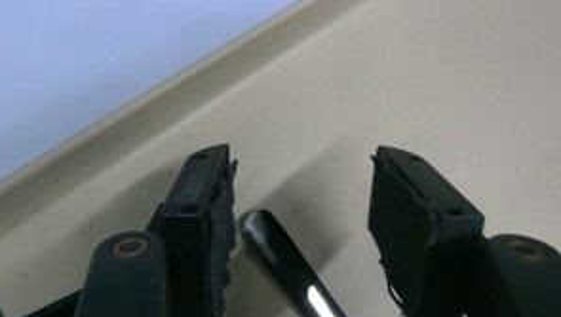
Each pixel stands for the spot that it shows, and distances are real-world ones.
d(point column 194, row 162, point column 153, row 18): 6.7 cm
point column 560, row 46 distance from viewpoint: 17.4 cm
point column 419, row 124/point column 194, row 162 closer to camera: point column 194, row 162
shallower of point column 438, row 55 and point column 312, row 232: point column 312, row 232
